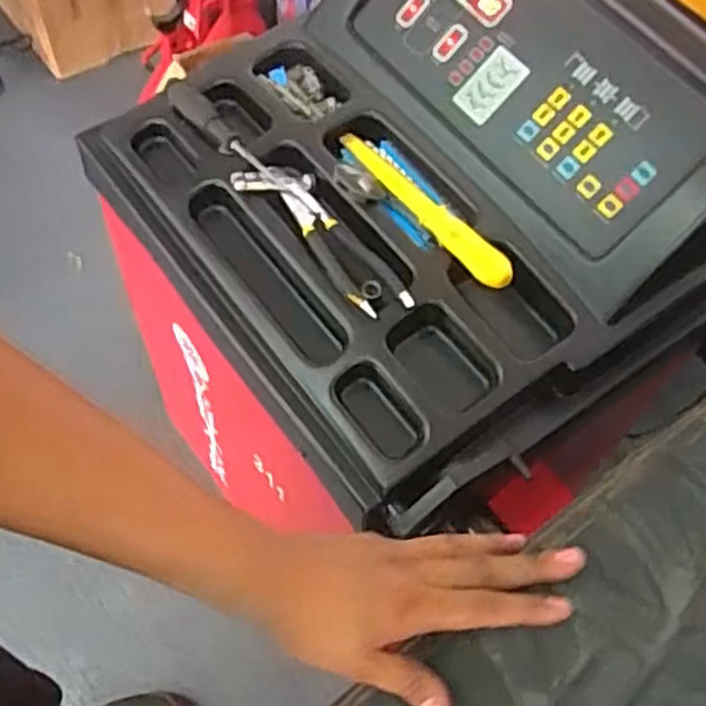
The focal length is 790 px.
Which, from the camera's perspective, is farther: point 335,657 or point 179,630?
point 179,630

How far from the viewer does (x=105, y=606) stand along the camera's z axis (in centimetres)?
140.8

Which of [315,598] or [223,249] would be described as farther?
[223,249]

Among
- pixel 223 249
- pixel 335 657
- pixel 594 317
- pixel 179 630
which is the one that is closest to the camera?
pixel 335 657

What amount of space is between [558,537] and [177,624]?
108.8 cm

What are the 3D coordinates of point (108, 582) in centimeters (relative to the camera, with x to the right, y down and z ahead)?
(-45.0, 42.6, 143.3)

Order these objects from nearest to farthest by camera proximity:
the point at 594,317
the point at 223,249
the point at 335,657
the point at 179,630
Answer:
the point at 335,657 < the point at 594,317 < the point at 223,249 < the point at 179,630

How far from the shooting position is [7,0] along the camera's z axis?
6.417 ft

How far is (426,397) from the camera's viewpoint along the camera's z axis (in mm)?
744

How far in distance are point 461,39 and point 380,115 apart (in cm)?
11.5

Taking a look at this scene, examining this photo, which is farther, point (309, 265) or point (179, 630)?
point (179, 630)

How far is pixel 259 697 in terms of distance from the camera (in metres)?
1.32

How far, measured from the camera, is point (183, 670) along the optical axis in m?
1.34

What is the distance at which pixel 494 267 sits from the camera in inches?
29.99

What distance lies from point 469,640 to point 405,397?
309 millimetres

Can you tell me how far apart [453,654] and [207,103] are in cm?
68.9

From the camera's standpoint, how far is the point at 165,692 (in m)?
1.32

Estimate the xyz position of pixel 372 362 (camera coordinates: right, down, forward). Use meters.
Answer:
(0.018, 0.011, 0.747)

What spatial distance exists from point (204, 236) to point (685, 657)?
0.63m

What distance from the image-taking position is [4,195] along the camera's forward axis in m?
2.05

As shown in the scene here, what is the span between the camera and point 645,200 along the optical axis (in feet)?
2.49

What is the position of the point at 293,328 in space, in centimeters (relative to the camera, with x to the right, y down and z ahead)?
(-6.1, -2.3, 81.6)

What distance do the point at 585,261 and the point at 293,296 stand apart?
292 mm
